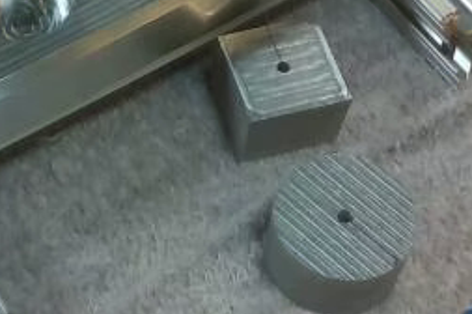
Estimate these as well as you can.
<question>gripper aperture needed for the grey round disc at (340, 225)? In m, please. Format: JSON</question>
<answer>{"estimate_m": 0.047}</answer>
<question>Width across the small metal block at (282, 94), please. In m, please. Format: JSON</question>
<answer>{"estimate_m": 0.045}</answer>
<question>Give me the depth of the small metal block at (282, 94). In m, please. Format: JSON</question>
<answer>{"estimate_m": 0.410}</answer>
